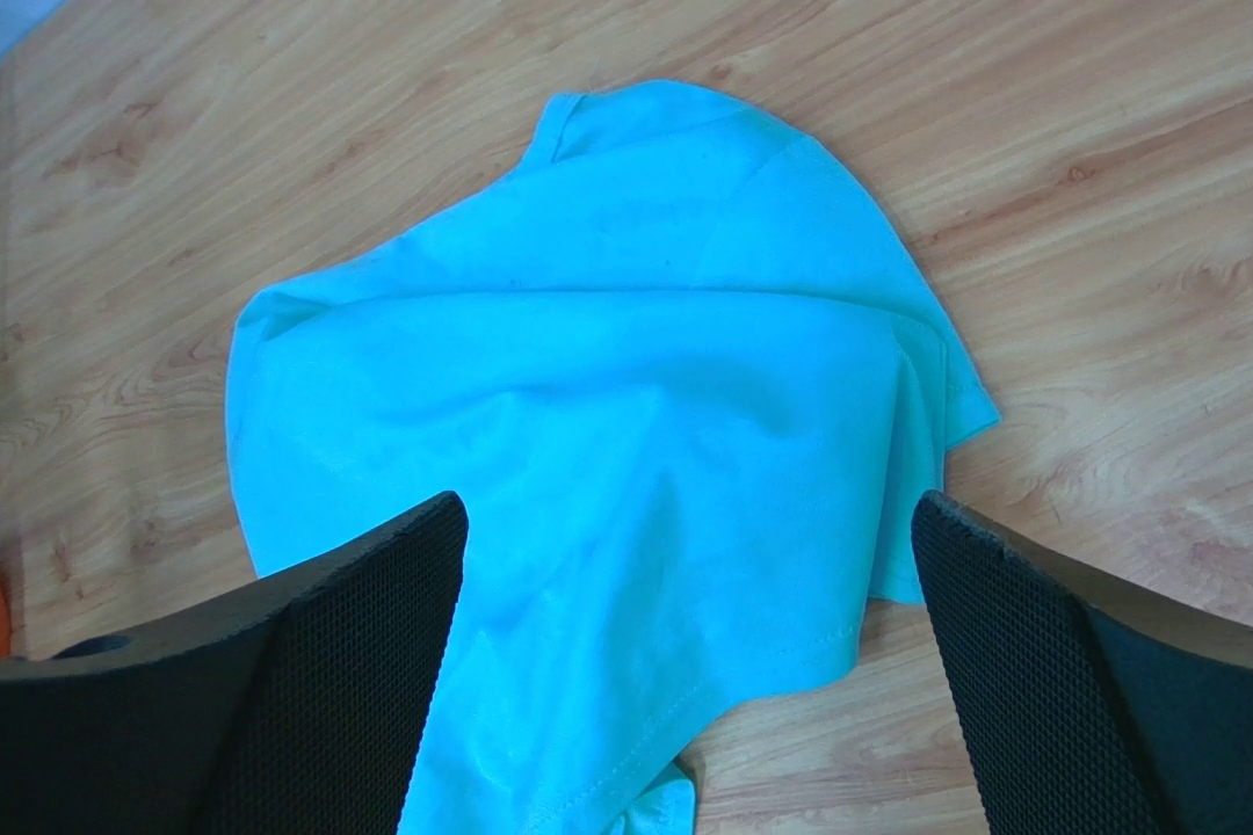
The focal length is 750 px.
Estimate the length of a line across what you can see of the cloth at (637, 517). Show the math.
Real span ≈ 26.4 cm
Opposite edges: (437, 214), (756, 697)
Span in pixels = √((756 − 437)² + (697 − 214)²) = 579 px
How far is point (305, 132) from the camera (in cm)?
44.5
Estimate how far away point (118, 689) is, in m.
0.061
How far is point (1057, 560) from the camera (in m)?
0.105
